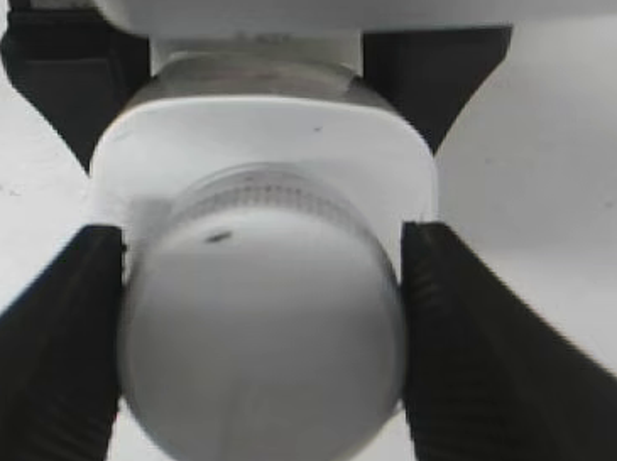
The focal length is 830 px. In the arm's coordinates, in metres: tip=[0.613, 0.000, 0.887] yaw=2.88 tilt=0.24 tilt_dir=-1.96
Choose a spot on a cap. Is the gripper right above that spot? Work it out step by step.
Cap: pixel (256, 319)
Spot straight below the gripper: (264, 284)
Gap right in the picture ≈ -0.002 m
Gap up in the picture ≈ 0.003 m
Picture right, in the arm's axes = (cos(yaw), sin(yaw)) = (cos(2.88), sin(2.88)) = (-0.966, 0.259)
Picture up, in the arm's axes = (-sin(yaw), cos(yaw)) = (-0.259, -0.966)
Move = gap right × picture right + gap up × picture up = -0.002 × (-0.966, 0.259) + 0.003 × (-0.259, -0.966) = (0.001, -0.003) m
New position = tip + move = (0.613, 0.000) + (0.001, -0.003) = (0.614, -0.003) m
Distance to move = √(0.001² + (-0.003)²) = 0.003 m
Lined up (within 0.02 m)? 0.003 < 0.02, so yes
